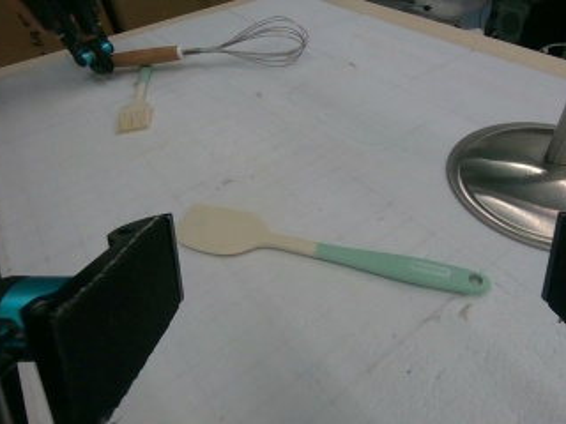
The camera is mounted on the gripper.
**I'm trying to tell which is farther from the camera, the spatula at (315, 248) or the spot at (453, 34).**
The spot at (453, 34).

